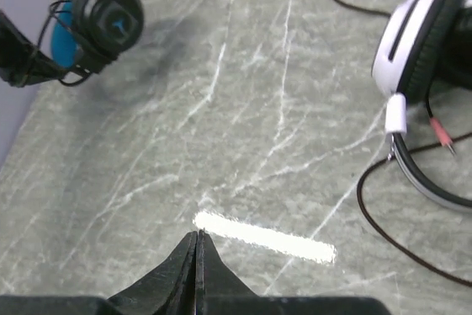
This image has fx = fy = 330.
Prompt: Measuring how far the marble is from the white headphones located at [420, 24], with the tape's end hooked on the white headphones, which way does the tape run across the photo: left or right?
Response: left

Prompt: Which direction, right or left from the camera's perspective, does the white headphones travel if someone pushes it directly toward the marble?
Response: left

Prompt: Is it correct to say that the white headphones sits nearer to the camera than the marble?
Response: yes

